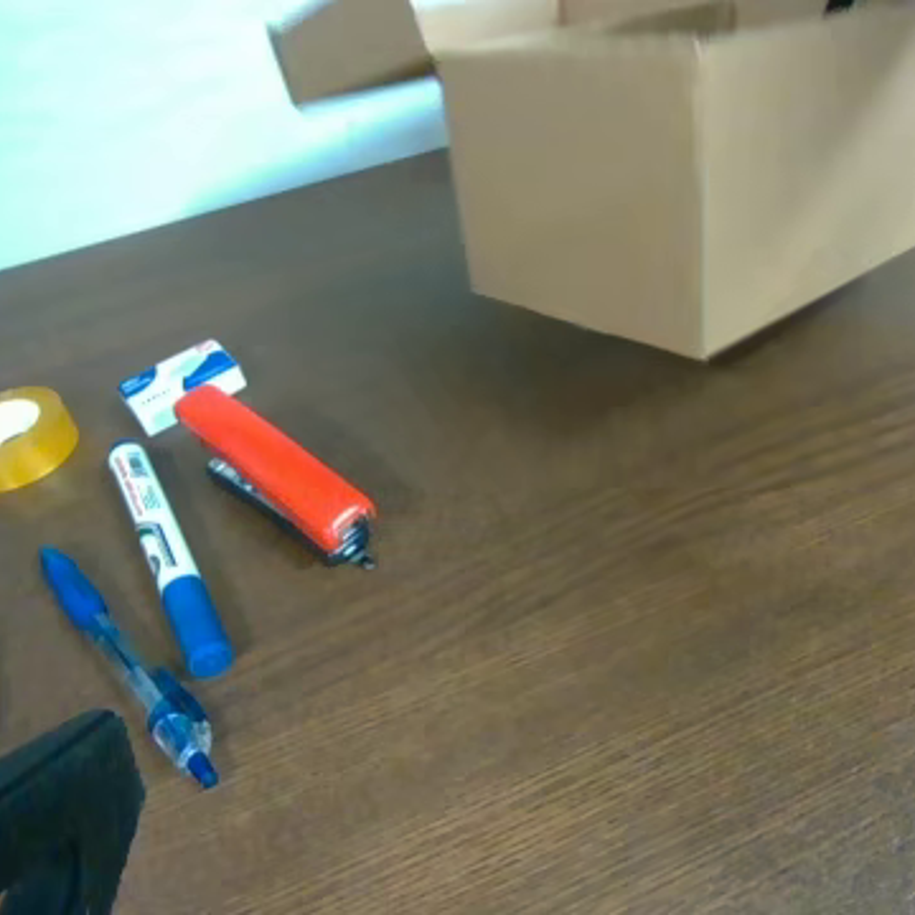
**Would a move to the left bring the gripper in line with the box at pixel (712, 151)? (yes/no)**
no

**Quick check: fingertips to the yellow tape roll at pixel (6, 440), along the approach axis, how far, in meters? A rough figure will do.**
approximately 0.26 meters

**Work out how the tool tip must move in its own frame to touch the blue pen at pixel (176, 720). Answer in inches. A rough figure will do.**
left by 5 inches, then down by 5 inches, then forward by 5 inches

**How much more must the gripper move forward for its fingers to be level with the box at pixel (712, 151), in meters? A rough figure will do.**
approximately 0.19 meters

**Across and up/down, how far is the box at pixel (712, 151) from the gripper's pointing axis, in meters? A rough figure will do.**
right by 0.05 meters, then up by 0.05 meters

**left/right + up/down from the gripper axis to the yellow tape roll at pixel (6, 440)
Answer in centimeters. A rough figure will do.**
left by 24 centimeters, then down by 8 centimeters

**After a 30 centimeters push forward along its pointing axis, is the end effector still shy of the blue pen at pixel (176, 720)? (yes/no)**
no

